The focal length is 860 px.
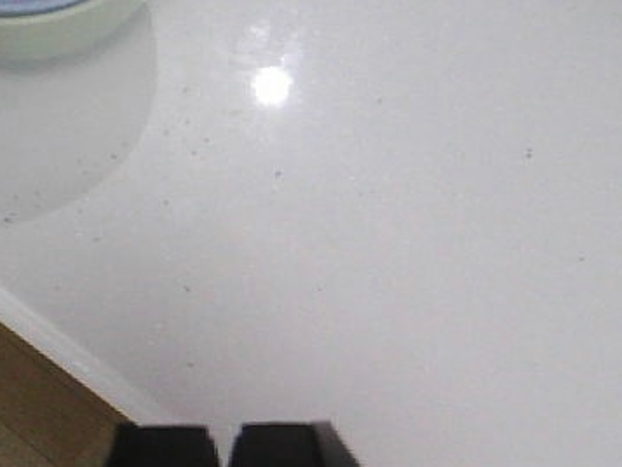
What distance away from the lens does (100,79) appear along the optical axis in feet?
1.138

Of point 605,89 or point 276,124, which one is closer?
point 276,124

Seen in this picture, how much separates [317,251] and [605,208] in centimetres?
11.9

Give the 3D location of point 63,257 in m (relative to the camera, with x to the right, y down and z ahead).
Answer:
(-0.093, 0.009, 0.314)

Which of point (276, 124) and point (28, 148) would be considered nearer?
point (28, 148)

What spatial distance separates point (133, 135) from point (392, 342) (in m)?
0.130

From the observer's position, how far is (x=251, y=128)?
35.0cm

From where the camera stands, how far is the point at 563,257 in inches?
13.79

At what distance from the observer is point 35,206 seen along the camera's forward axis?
1.049ft

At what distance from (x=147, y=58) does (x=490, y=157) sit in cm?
14.7

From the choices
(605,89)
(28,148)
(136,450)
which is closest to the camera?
(136,450)

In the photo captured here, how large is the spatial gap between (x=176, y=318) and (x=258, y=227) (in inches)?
1.92

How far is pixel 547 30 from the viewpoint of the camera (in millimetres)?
394

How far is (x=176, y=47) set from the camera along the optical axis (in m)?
0.359

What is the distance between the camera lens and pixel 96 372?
11.79 inches

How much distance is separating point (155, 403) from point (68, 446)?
2.594 ft

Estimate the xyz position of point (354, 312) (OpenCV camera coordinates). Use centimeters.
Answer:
(1.6, 3.0, 32.6)

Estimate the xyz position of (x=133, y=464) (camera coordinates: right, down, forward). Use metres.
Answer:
(-0.021, 0.028, 0.101)

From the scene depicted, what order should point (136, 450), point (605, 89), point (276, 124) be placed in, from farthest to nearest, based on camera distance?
point (605, 89) > point (276, 124) > point (136, 450)

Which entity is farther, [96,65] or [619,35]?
[619,35]

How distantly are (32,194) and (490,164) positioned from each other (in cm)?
18.4

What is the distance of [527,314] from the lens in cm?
33.8

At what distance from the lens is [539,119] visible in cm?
37.5
